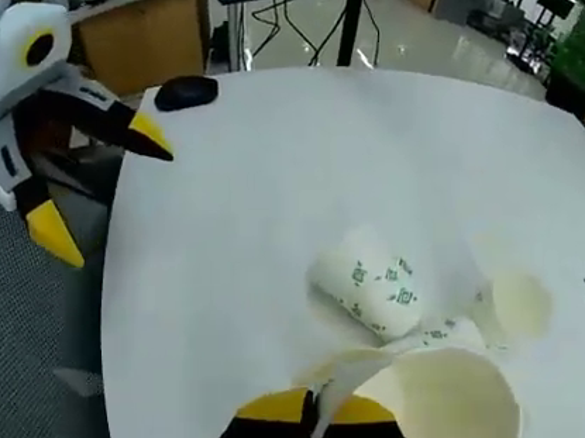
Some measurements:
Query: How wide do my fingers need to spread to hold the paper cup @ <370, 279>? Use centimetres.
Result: Around 5.8 cm.
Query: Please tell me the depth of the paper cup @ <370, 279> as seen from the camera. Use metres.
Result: Around 0.205 m.
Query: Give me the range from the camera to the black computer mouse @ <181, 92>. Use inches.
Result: Around 13.9 in.
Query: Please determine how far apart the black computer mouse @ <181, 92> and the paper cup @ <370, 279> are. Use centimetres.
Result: Around 36.8 cm.
